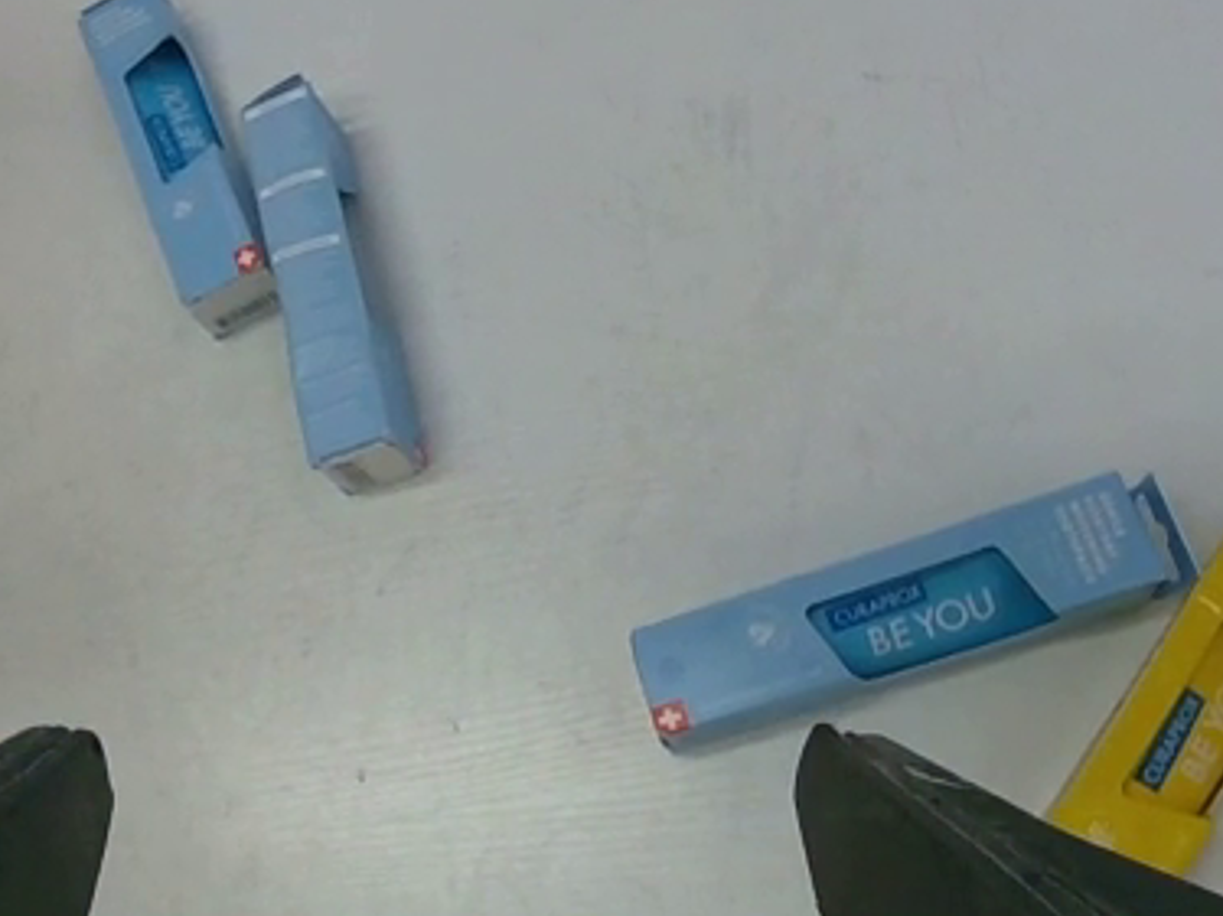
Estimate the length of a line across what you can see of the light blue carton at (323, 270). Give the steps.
Actual size ≈ 16.5 cm
Edge pixels: (279, 86), (375, 486)
Size in the image = √((375 - 279)² + (486 - 86)²) = 411 px
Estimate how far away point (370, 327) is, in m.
0.466
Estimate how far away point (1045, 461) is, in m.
0.425
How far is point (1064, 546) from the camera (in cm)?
38.5
